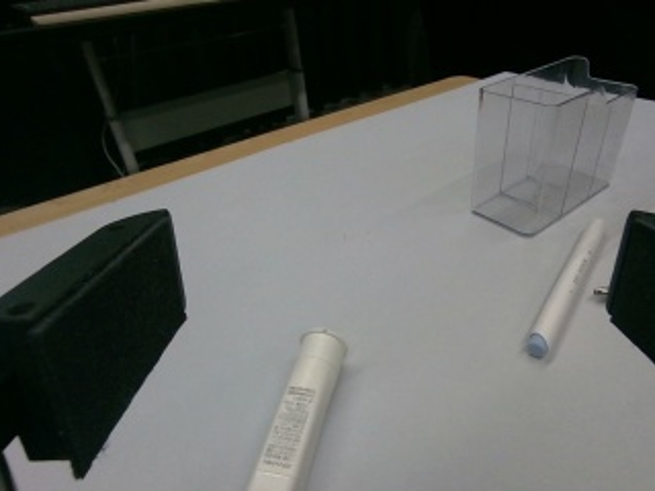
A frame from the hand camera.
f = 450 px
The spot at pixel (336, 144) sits 52.2 centimetres from the camera.
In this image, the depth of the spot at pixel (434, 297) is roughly 28.8 centimetres.
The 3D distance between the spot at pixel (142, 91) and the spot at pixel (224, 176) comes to 172.4 centimetres.
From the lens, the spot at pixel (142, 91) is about 195.2 centimetres away.
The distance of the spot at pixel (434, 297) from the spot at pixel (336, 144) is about 28.6 centimetres.
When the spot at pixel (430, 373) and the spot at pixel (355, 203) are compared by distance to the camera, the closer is the spot at pixel (430, 373).
